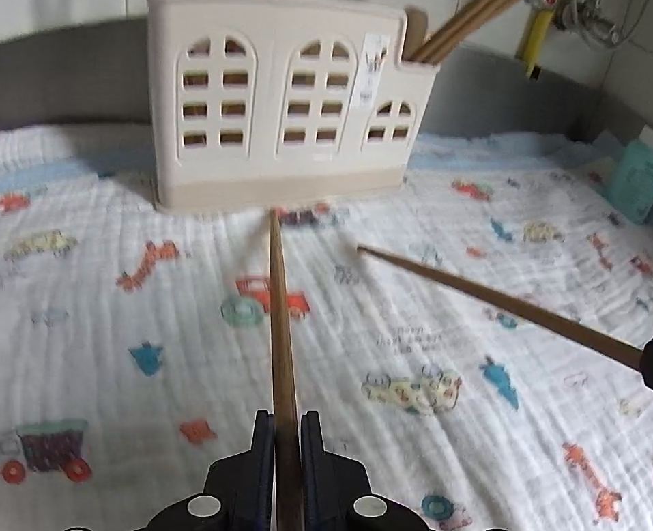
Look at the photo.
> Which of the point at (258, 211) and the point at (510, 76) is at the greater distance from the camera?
point at (510, 76)
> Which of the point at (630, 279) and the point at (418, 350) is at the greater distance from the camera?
point at (630, 279)
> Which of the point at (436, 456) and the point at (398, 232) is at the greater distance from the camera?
point at (398, 232)
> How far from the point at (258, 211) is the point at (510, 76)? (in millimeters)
372
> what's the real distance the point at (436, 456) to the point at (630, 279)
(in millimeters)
290
